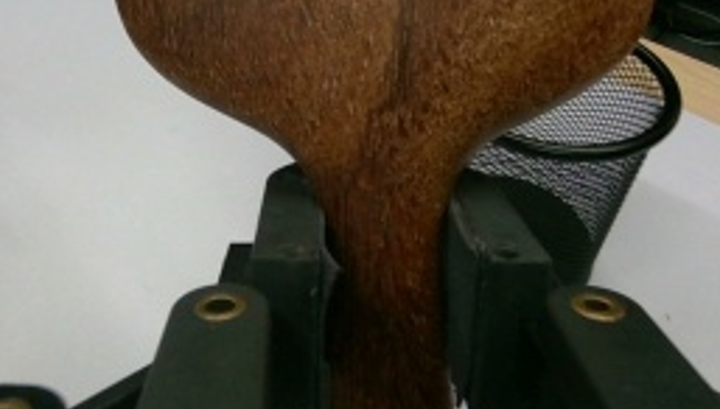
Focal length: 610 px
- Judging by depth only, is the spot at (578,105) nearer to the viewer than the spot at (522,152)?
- No.
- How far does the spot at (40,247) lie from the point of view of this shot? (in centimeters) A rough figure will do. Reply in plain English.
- I'd say 28 centimetres.
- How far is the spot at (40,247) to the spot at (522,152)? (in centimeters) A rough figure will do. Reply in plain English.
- Straight line: 22 centimetres.
